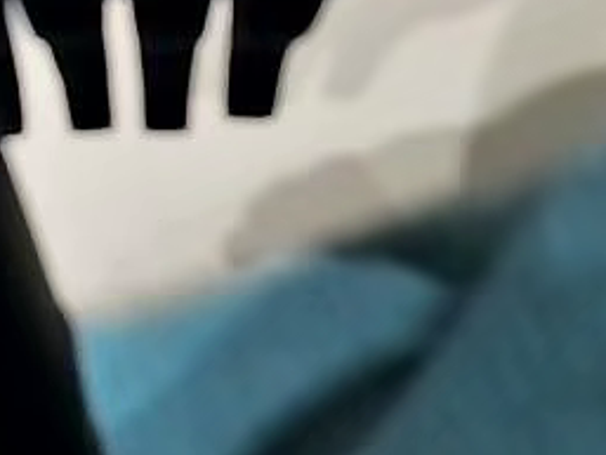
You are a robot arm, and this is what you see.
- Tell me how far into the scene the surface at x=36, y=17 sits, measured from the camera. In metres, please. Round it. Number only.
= 0.10
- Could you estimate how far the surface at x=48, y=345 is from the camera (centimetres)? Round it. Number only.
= 9
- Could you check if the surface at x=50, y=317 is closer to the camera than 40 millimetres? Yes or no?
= No
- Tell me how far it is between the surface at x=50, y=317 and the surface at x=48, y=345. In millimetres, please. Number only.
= 4
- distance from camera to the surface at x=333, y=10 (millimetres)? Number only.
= 212
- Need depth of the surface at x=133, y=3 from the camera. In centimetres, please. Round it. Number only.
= 11
